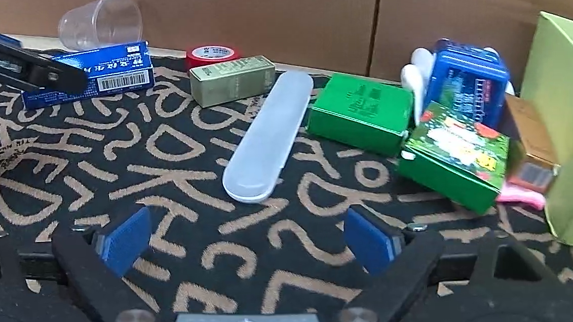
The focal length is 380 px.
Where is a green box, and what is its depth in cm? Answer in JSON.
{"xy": [360, 107], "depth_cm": 24.3}
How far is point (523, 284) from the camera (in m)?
0.053
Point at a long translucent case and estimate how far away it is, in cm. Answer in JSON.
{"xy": [269, 130], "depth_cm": 23.9}
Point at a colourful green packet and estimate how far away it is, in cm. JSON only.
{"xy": [454, 163], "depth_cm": 17.9}
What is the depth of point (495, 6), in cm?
26.5
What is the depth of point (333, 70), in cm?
34.6
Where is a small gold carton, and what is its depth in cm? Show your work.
Position in the image: (233, 79)
Edges: (190, 89), (274, 72)
Apparent size = √((274 - 190)² + (89 - 72)²) = 86 px
True size ≈ 6.6 cm
Distance = focal length · true size / apparent size = 380 · 6.6 / 86 = 29.2 cm
